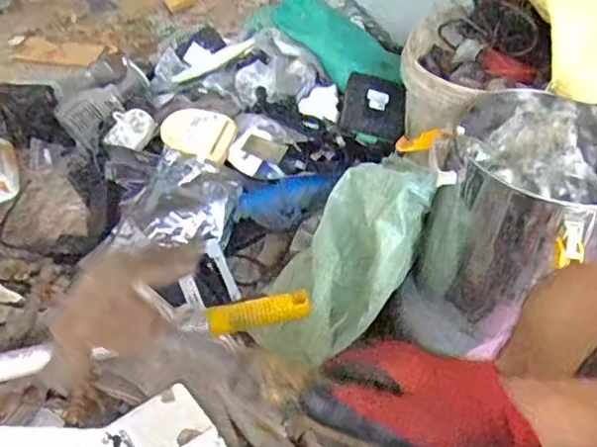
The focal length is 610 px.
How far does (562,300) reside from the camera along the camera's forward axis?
0.519m

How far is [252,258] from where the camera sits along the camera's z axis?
1.198 m

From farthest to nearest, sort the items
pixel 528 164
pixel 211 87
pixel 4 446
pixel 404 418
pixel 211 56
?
pixel 211 56
pixel 211 87
pixel 528 164
pixel 4 446
pixel 404 418

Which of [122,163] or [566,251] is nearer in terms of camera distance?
[566,251]

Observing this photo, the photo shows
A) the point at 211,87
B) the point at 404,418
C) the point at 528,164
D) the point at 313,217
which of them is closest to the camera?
the point at 404,418

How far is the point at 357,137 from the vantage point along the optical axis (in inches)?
48.93

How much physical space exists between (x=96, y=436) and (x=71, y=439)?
0.021 meters

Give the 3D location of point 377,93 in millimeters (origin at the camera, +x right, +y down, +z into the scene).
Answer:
(160, -264, 1244)

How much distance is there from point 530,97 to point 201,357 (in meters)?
0.793

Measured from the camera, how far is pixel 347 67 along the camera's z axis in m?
1.315

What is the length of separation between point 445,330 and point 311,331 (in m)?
0.214

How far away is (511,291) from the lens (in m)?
0.888

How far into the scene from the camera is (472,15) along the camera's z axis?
1.102m

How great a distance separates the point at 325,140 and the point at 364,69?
0.179m

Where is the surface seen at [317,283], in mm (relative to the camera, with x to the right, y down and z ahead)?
(30, 95, 969)

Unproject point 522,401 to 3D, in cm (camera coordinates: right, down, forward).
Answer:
(13.1, 10.4, 36.0)

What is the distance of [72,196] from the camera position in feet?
4.348

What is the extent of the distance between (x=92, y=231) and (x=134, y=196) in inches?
4.23

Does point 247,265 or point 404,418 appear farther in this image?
point 247,265

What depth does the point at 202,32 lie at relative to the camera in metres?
1.544

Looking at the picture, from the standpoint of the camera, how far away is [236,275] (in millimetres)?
1139

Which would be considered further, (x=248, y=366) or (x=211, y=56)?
(x=211, y=56)

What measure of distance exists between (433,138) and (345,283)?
26.5cm
